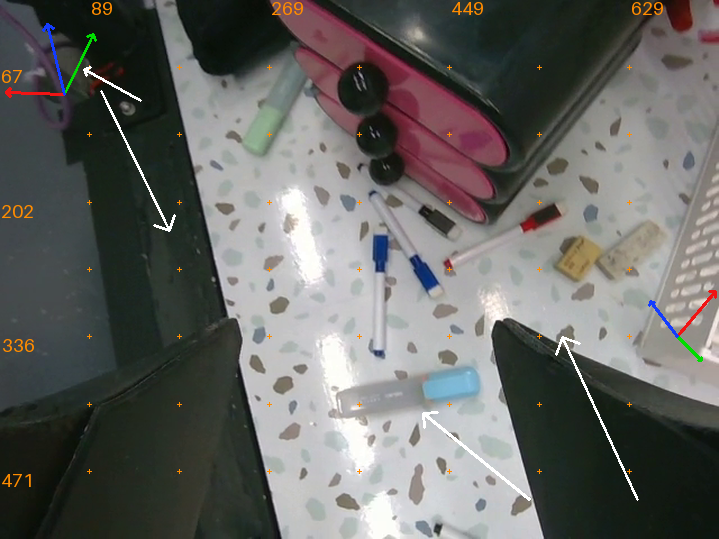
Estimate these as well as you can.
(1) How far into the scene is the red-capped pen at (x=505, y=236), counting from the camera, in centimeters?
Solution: 37.6 cm from the camera.
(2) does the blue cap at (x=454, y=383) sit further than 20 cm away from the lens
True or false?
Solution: true
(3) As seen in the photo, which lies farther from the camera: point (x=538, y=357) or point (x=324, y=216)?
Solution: Point (x=324, y=216) is further away.
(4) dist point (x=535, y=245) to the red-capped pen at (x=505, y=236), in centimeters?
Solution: Somewhere around 2.6 cm.
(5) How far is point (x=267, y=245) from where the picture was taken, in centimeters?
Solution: Around 41.3 cm.
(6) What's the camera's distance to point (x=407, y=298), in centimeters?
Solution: 38.5 cm, roughly.
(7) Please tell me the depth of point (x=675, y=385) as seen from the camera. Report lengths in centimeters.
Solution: About 34.2 cm from the camera.
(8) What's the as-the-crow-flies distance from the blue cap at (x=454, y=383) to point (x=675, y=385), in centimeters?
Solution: My estimate is 17.3 cm.
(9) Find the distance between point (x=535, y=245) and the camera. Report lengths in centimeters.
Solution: I'd estimate 37.6 cm.
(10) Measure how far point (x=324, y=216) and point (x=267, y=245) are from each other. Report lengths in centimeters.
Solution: ~5.9 cm
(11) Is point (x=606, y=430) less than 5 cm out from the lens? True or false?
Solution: false
